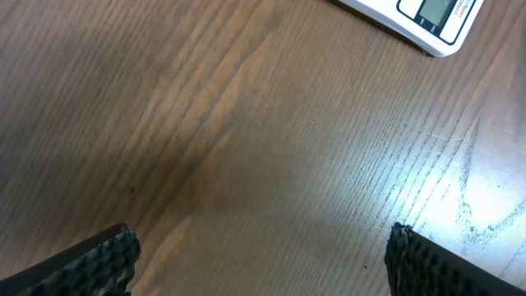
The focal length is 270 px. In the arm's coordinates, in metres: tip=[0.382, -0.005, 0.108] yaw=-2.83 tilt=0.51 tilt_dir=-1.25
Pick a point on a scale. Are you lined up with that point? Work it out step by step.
Scale: pixel (433, 21)
Going straight down, the gripper lands at: (263, 198)
Gap right in the picture: about 0.128 m
Gap up in the picture: about 0.136 m
Picture right, in the arm's axes = (cos(yaw), sin(yaw)) = (cos(-2.83), sin(-2.83)) = (-0.952, -0.307)
Picture up, in the arm's axes = (-sin(yaw), cos(yaw)) = (0.307, -0.952)
Move = gap right * picture right + gap up * picture up = 0.128 * (-0.952, -0.307) + 0.136 * (0.307, -0.952) = (-0.080, -0.169) m
Target = tip + move = (0.382, -0.005) + (-0.080, -0.169) = (0.302, -0.174) m
Distance to move = sqrt((-0.080)^2 + (-0.169)^2) = 0.187 m
Lined up (within 0.02 m)? 0.187 >= 0.02, so no
